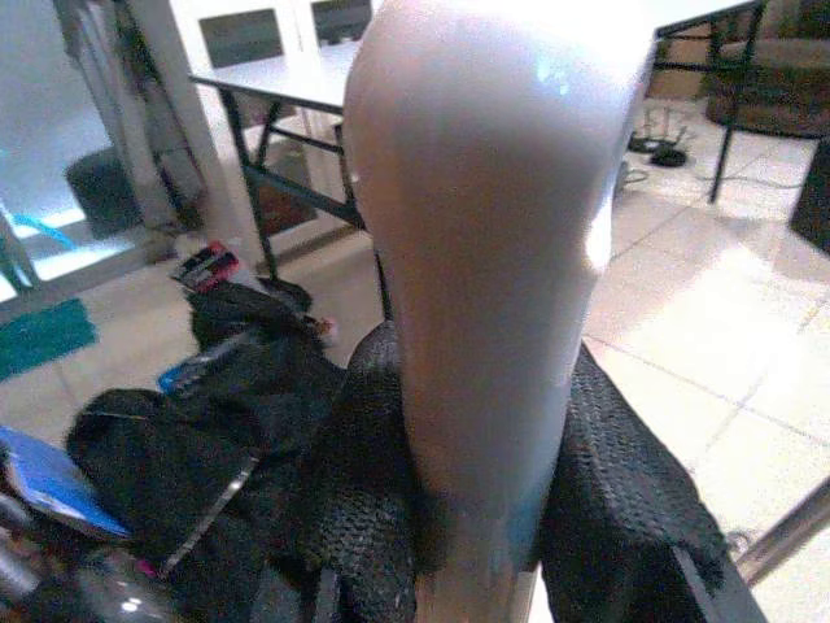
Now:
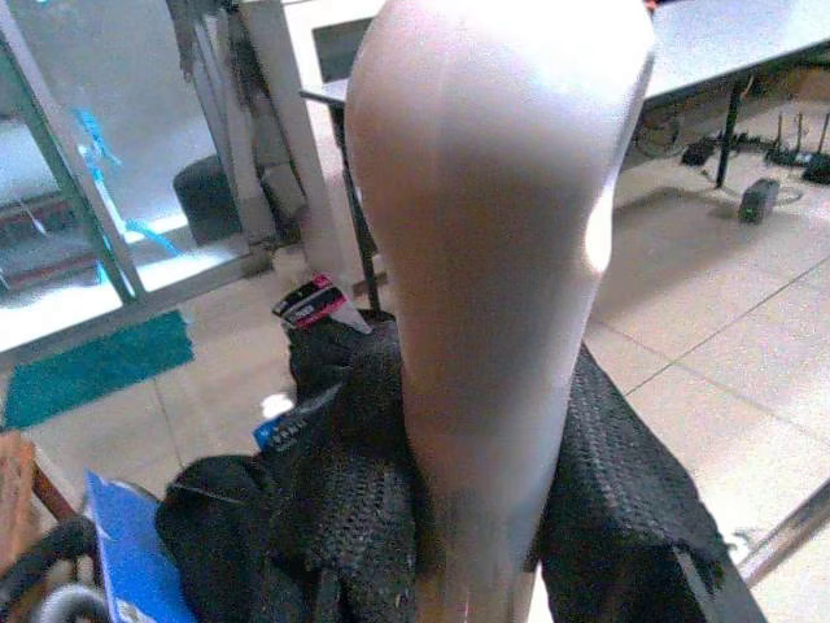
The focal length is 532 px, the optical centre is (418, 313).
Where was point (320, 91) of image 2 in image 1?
[211, 77]
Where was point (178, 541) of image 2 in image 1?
[87, 462]
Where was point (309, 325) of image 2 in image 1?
[207, 288]
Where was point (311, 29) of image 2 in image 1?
[198, 19]
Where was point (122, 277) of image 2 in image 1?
[15, 268]
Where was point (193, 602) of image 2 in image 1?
[105, 507]
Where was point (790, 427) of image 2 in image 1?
[625, 351]
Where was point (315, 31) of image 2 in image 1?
[202, 22]
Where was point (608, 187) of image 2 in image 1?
on the gripper
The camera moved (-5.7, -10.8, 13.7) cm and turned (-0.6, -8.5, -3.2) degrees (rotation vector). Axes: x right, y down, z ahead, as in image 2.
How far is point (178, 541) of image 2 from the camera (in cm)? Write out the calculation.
In image 1: (87, 462)
Lens distortion: small
Corrected for the turn = (87, 462) rotated by (0.6, 8.5, 3.2) degrees = (182, 430)
Disparity in y = 430 - 541 = -111 px
Pixels from centre = 430 - 313 = 117 px
Depth = (focal length × move down - pixels from centre × move ahead) / disparity = (532 × (-10.8) - 117 × 13.7) / (-111) = (-5745.6 - 1602.9) / (-111) = -7348.5 / (-111) = 66.2 cm
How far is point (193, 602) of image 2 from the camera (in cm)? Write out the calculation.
In image 1: (105, 507)
Lens distortion: small
Corrected for the turn = (105, 507) rotated by (0.6, 8.5, 3.2) degrees = (195, 473)
Disparity in y = 473 - 602 = -129 px
Pixels from centre = 473 - 313 = 160 px
Depth = (focal length × move down - pixels from centre × move ahead) / disparity = (532 × (-10.8) - 160 × 13.7) / (-129) = (-5745.6 - 2192) / (-129) = -7937.6 / (-129) = 61.5 cm
